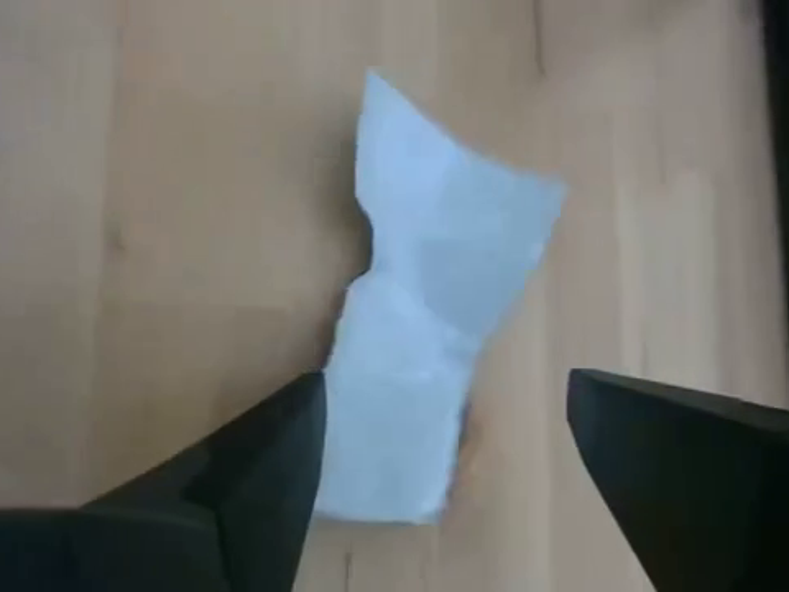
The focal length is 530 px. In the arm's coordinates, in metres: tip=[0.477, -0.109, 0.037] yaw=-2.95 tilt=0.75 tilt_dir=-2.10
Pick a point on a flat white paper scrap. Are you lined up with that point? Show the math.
Flat white paper scrap: at (426, 370)
Where the gripper would land if lowered straight down: (365, 390)
Offset right in the picture ≈ 0.018 m
Offset up in the picture ≈ 0.006 m
Picture right, in the arm's axes = (cos(yaw), sin(yaw)) = (cos(-2.95), sin(-2.95)) = (-0.982, -0.190)
Picture up, in the arm's axes = (-sin(yaw), cos(yaw)) = (0.190, -0.982)
Move = offset right × picture right + offset up × picture up = 0.018 × (-0.982, -0.190) + 0.006 × (0.190, -0.982) = (-0.017, -0.009) m
New position = tip + move = (0.477, -0.109) + (-0.017, -0.009) = (0.460, -0.118) m
Length of the move = √((-0.017)² + (-0.009)²) = 0.019 m
Lined up (within 0.02 m)? 0.019 < 0.02, so yes
